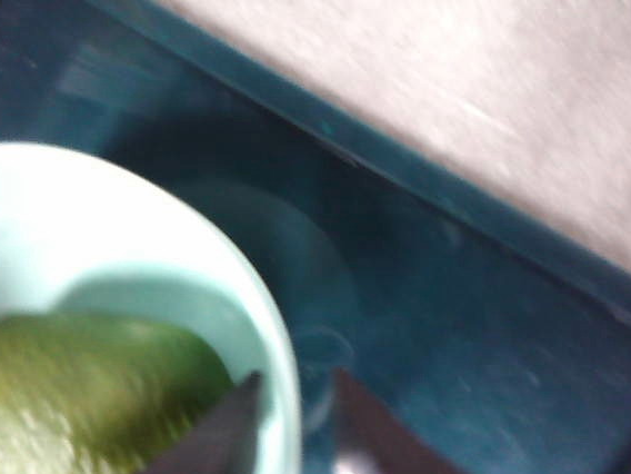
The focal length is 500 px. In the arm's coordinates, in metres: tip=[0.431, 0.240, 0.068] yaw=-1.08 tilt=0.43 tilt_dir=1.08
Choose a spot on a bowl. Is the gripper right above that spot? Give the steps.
Bowl: pixel (43, 228)
Where the gripper would land: (299, 386)
Error right in the image ≈ -0.062 m
Error up in the image ≈ 0.038 m
Image right, in the arm's axes = (cos(yaw), sin(yaw)) = (cos(-1.08), sin(-1.08)) = (0.471, -0.882)
Image up, in the arm's axes = (-sin(yaw), cos(yaw)) = (0.882, 0.471)
Move = error right × image right + error up × image up = -0.062 × (0.471, -0.882) + 0.038 × (0.882, 0.471) = (0.004, 0.073) m
New position = tip + move = (0.431, 0.240) + (0.004, 0.073) = (0.435, 0.313) m
Length of the move = √(0.004² + 0.073²) = 0.073 m
Lined up (within 0.02 m)? 0.073 ≥ 0.02, so no
